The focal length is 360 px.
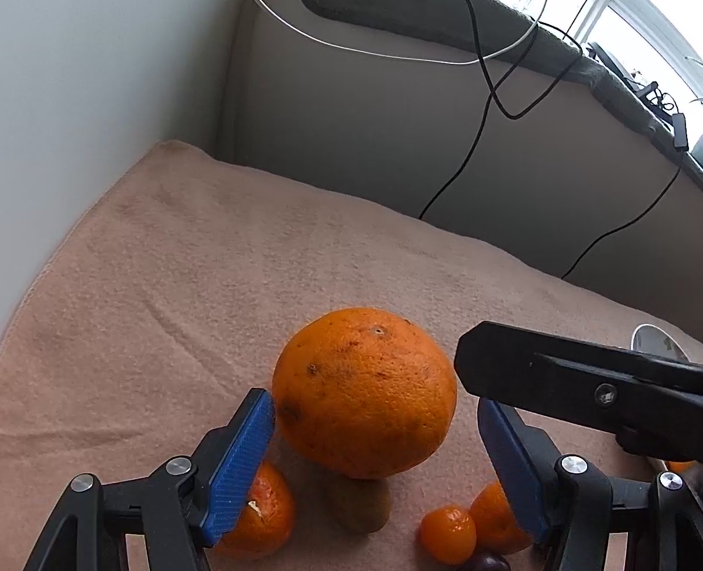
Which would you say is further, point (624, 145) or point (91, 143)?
point (624, 145)

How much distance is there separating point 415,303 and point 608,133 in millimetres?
333

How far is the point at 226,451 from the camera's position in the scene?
0.081 metres

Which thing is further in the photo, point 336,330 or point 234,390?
point 234,390

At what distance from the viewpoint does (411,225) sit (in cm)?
26.5

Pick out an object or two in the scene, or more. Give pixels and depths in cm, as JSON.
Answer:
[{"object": "small brownish fruit", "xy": [357, 505], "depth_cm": 11.7}, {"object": "peach-coloured cloth", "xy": [179, 291], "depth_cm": 16.9}, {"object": "mandarin", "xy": [261, 513], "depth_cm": 9.5}]

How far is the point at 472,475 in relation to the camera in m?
0.154

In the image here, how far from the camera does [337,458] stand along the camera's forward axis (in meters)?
0.109

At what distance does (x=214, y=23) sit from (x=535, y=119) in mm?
328

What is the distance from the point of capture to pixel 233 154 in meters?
0.393

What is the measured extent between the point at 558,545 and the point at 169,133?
13.04 inches

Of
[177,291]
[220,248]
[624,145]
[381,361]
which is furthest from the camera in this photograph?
[624,145]

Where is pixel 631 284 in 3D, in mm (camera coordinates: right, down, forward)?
(467, -7, 471)

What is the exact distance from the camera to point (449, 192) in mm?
394

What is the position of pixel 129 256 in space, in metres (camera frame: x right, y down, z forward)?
(-0.122, -0.017, 0.170)

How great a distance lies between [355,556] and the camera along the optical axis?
0.116m

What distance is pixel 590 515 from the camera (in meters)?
0.048

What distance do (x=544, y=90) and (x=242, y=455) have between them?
0.394 m
